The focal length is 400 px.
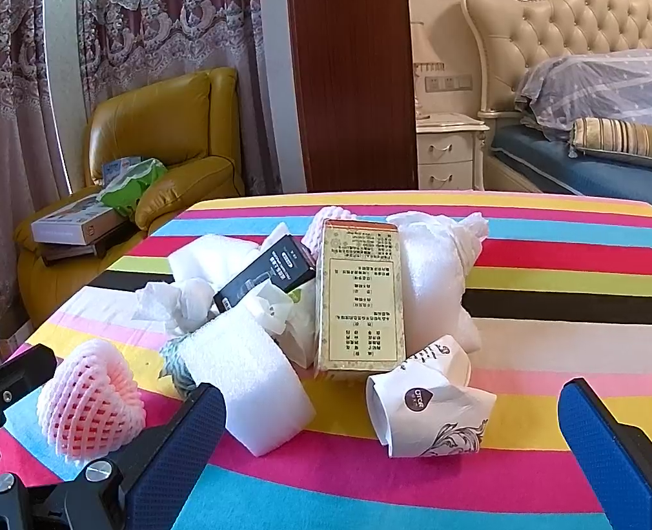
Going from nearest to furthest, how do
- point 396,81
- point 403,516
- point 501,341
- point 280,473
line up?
1. point 403,516
2. point 280,473
3. point 501,341
4. point 396,81

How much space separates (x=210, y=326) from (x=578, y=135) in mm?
1365

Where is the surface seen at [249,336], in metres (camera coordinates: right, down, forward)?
(-0.044, 0.040, 0.221)

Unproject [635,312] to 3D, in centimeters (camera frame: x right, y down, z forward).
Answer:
(25.8, 3.9, 25.9)

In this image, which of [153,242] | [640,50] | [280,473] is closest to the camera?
[280,473]

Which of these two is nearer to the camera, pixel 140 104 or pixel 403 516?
pixel 403 516

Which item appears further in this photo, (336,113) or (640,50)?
(640,50)

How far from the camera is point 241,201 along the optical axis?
67.6 cm

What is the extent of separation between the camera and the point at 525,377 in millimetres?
232

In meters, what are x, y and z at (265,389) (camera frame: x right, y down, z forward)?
(-0.033, 0.065, 0.203)

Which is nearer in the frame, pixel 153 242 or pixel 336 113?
pixel 153 242

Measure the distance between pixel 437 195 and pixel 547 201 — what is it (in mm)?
160

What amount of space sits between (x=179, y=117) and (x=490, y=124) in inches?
58.38

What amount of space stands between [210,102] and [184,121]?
0.143m

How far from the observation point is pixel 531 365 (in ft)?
0.786

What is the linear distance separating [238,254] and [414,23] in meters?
1.687

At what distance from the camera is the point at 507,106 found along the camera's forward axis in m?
1.741

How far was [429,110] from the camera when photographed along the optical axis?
1.893 metres

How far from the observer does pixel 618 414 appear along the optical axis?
0.599 ft

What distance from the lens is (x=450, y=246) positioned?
24.6 cm

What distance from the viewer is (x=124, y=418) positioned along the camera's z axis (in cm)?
22.8

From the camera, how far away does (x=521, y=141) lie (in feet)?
4.951

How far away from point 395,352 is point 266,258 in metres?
0.133
